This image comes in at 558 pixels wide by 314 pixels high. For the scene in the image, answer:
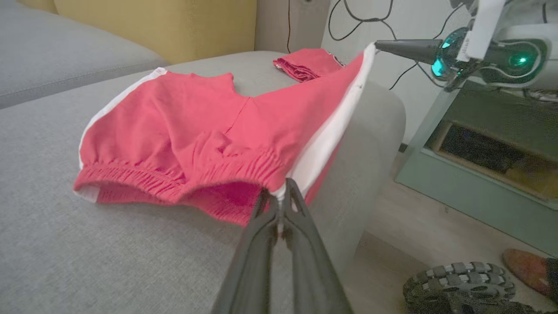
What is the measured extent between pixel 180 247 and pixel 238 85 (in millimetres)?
305

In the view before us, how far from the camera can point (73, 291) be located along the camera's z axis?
5.32 inches

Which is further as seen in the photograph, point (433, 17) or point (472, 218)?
point (472, 218)

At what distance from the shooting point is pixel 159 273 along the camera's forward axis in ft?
0.508

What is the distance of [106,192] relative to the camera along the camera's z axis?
0.607ft

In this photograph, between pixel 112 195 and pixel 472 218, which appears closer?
pixel 112 195

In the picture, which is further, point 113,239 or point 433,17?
point 433,17

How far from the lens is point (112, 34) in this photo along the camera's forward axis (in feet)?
2.246

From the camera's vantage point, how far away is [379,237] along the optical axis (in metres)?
0.680

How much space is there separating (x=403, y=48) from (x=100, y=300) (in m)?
0.404

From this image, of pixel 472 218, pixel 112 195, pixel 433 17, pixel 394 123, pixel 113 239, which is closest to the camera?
pixel 113 239

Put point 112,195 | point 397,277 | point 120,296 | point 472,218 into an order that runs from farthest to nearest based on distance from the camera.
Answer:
point 472,218 → point 397,277 → point 112,195 → point 120,296

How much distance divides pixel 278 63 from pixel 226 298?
0.505 meters

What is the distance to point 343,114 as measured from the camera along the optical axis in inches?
6.12

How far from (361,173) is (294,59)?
0.325m

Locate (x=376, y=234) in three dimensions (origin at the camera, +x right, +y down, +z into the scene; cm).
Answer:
(31.8, 22.2, 68.7)

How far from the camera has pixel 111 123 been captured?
206 millimetres

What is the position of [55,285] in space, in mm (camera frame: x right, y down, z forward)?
(-151, 81, 134)

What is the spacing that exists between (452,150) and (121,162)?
923mm

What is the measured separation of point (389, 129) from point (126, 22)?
96.5 centimetres

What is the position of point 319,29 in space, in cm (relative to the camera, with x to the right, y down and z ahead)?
(16.8, -56.2, 86.5)

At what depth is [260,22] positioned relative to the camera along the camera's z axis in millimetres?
810

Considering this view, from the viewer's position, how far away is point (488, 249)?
0.696m
